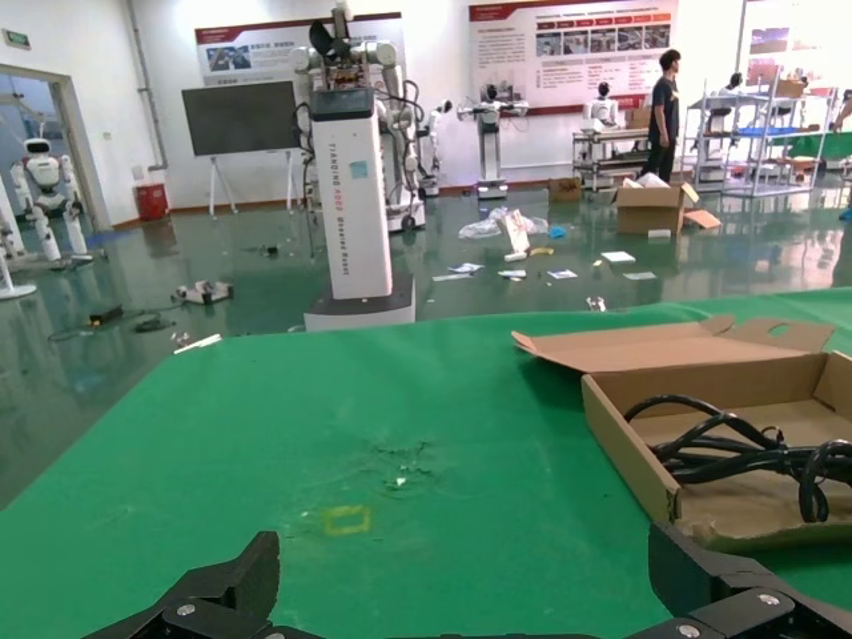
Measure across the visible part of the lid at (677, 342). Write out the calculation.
Real span ≈ 32.0 cm
Opposite edges: (534, 354), (833, 331)
Apparent span = √((833 − 534)² + (354 − 331)²) = 300 px
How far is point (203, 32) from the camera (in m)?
5.94
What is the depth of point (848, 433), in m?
0.48
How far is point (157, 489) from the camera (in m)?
0.49
